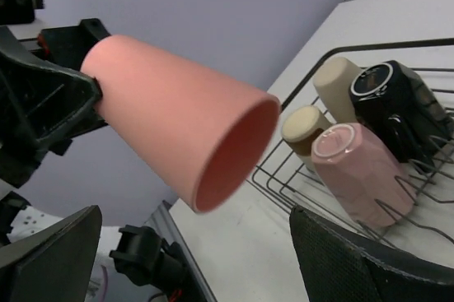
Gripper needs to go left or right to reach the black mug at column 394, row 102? right
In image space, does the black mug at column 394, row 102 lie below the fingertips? no
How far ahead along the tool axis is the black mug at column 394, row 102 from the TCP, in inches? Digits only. 7.4
